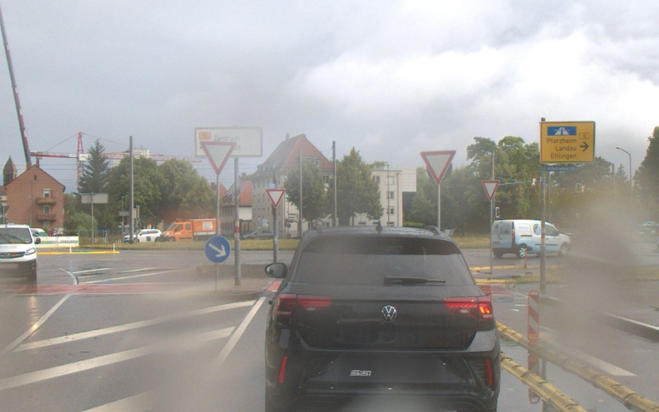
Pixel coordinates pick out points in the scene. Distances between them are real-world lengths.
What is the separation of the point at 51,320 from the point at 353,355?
10.7 meters

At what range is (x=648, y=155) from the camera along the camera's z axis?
2217 cm

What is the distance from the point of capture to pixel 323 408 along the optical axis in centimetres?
553

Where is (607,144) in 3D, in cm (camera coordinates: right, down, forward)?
(759, -159, 2223)

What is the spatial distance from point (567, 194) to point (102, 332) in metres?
7.26

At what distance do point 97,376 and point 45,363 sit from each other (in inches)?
47.8

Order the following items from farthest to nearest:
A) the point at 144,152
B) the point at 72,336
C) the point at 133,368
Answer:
the point at 144,152, the point at 72,336, the point at 133,368

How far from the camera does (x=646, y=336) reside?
40.7 feet

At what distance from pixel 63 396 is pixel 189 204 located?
10630mm

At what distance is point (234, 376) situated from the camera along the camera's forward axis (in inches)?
221

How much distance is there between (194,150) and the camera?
21.8m

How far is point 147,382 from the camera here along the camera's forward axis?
8.26 m

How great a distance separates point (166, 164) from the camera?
869 inches

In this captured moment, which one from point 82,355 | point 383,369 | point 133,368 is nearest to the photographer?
point 383,369

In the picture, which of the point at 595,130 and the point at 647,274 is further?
the point at 647,274

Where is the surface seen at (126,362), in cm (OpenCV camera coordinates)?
(-237, 174, 945)

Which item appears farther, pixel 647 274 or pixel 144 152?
pixel 647 274

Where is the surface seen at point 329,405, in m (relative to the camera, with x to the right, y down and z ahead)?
(0.00, 1.31, 5.55)

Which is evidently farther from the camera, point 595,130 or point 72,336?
point 595,130

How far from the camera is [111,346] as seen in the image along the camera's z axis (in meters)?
11.1

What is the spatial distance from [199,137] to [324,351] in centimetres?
1709

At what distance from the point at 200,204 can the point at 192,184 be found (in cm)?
430

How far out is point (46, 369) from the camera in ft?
30.5
